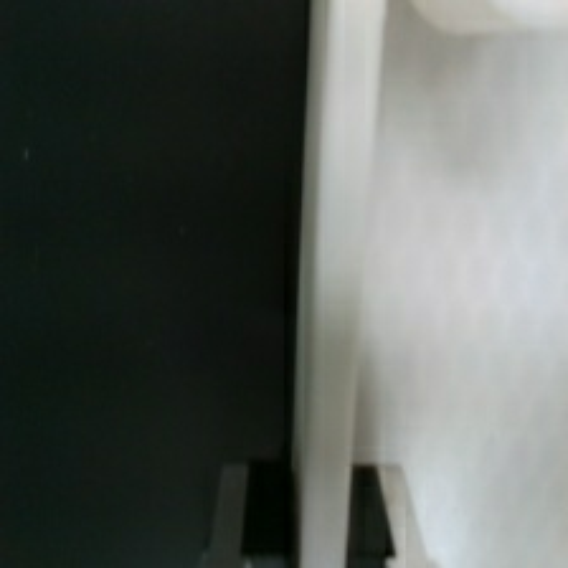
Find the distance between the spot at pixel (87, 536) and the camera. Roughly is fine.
approximately 108mm
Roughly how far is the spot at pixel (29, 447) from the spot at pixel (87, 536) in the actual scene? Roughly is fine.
approximately 20mm
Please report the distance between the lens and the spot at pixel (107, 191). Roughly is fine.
approximately 91mm
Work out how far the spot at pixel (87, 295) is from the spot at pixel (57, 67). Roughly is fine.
approximately 29mm
